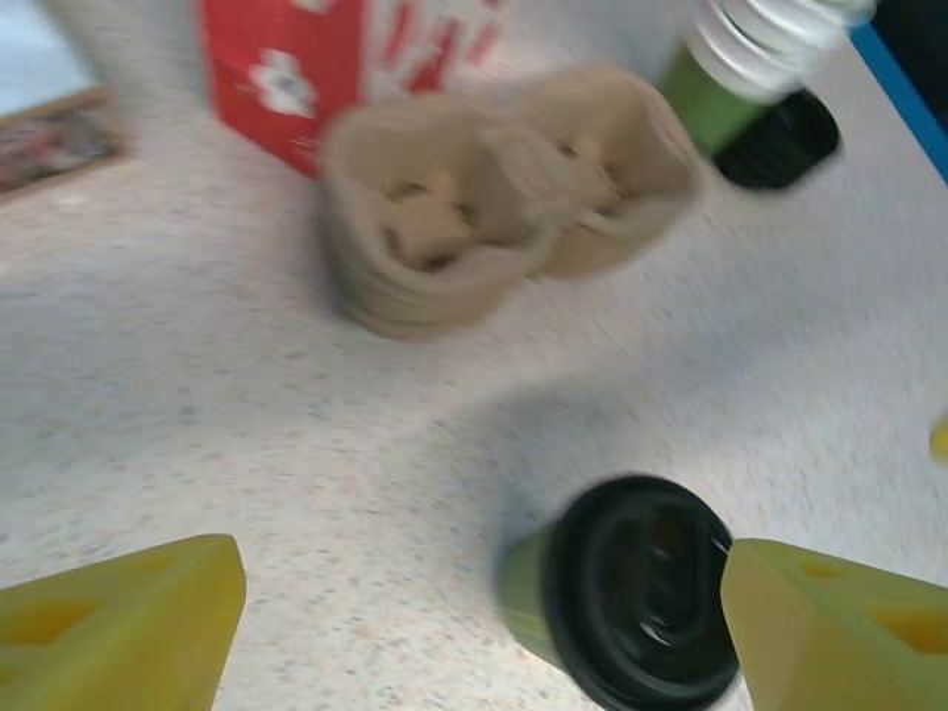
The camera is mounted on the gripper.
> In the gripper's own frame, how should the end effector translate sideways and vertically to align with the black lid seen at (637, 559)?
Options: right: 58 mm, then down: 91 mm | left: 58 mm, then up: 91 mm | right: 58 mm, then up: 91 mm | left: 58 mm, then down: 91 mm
right: 58 mm, then down: 91 mm
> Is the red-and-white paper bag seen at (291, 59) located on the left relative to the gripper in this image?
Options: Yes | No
Yes
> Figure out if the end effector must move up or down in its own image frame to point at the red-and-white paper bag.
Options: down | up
up
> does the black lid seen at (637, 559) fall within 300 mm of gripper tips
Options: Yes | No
Yes
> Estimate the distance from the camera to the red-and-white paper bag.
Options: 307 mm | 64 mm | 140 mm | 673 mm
307 mm
